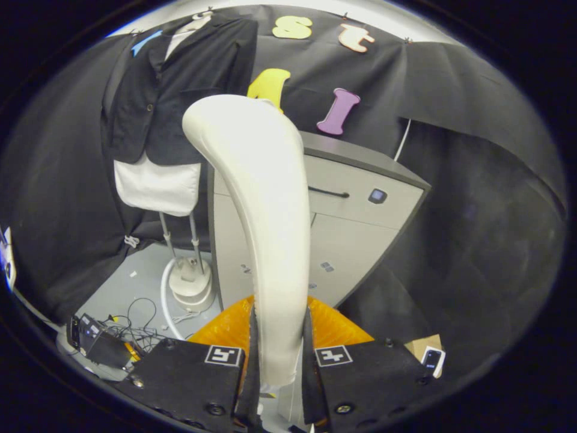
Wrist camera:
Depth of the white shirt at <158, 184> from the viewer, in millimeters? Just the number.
463
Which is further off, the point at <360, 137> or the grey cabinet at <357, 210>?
point at <360, 137>
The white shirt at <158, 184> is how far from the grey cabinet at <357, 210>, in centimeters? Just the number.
53.8
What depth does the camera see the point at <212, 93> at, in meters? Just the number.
0.350
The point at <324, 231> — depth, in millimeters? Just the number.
499
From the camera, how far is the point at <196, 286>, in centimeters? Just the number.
81.9
